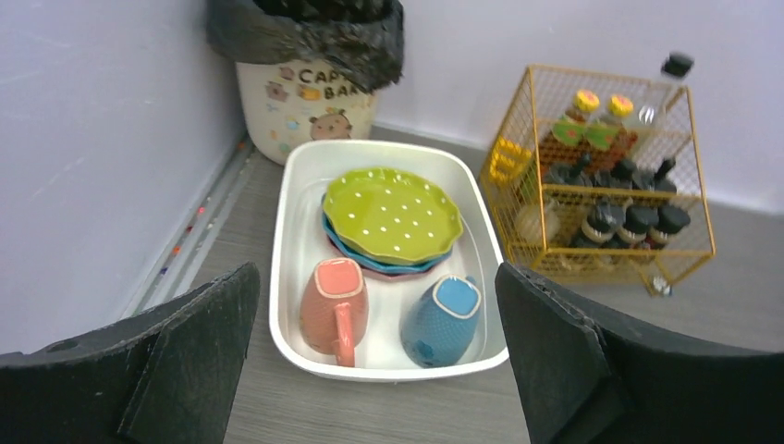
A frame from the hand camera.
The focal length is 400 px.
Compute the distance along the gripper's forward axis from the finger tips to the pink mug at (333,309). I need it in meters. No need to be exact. 0.11 meters.
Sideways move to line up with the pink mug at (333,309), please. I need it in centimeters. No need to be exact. Left by 6 centimeters.
